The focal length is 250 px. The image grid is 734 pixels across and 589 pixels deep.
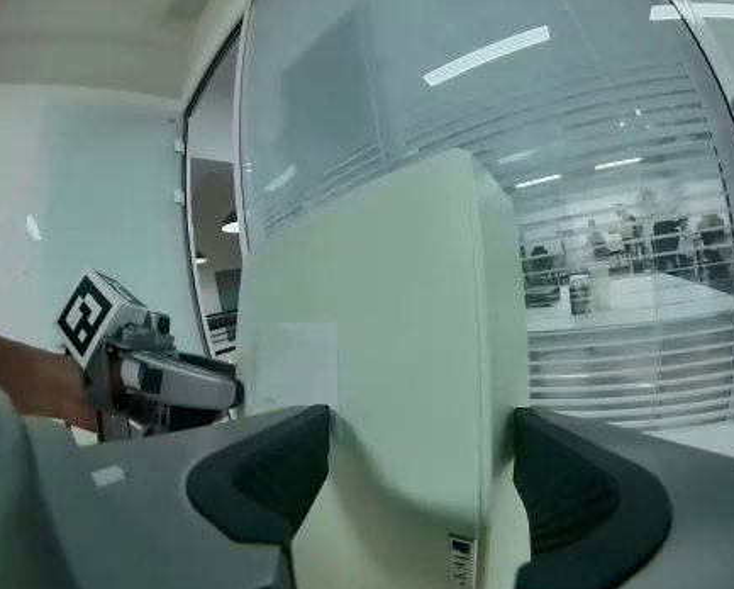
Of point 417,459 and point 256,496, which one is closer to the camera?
point 256,496

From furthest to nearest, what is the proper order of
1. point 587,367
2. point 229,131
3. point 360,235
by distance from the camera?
point 229,131, point 587,367, point 360,235

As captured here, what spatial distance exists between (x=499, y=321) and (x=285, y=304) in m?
0.101

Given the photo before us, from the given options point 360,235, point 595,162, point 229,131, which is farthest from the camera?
point 229,131

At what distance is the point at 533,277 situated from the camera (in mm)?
307

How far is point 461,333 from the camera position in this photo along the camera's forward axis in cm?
7.2

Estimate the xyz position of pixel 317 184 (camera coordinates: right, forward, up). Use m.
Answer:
(-0.116, 0.556, 0.245)

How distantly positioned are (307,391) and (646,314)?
0.392 metres

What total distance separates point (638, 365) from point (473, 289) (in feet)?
1.214

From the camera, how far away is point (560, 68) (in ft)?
0.718

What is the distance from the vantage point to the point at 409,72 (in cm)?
37.1

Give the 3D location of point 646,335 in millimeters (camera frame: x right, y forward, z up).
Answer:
(356, 209, -57)

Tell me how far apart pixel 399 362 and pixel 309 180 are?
1.911ft

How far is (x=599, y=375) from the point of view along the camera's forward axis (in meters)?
0.256

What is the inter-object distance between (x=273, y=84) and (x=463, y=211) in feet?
2.860

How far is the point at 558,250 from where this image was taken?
27.8cm

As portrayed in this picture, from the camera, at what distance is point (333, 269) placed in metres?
0.110

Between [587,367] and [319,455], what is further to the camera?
[587,367]

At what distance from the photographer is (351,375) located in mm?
100

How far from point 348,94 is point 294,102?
203 mm

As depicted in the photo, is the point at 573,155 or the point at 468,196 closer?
the point at 468,196

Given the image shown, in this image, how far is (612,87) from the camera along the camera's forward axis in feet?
0.588

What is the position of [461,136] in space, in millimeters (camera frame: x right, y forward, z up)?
(139, 340, 248)
